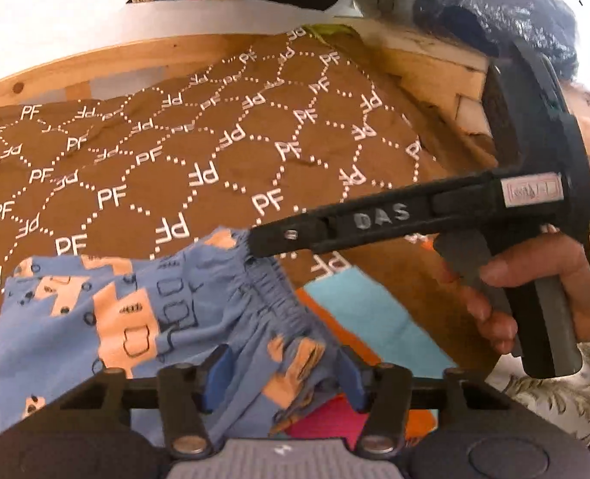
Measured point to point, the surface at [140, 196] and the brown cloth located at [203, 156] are 84 mm apart.
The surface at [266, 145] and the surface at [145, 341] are 262 mm apart.
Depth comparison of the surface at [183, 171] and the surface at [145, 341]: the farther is the surface at [183, 171].
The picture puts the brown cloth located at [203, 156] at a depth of 337 mm.
